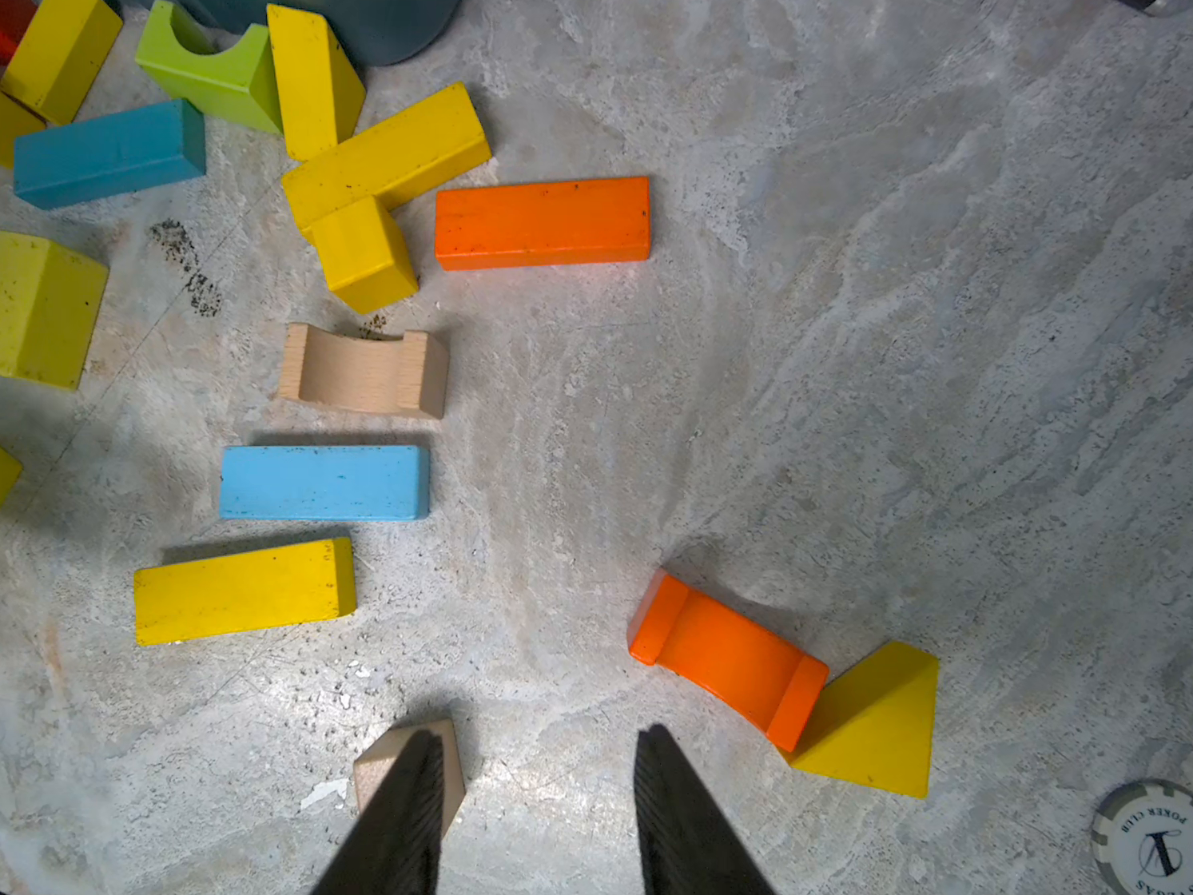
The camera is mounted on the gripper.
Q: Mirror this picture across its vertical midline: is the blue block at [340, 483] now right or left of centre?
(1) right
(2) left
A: 1
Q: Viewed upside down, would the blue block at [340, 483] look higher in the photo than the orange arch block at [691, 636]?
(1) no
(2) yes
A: 1
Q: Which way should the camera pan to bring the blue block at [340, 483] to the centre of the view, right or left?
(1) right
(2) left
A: 2
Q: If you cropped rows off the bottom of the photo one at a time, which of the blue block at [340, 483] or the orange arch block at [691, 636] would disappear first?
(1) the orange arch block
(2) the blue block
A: 1
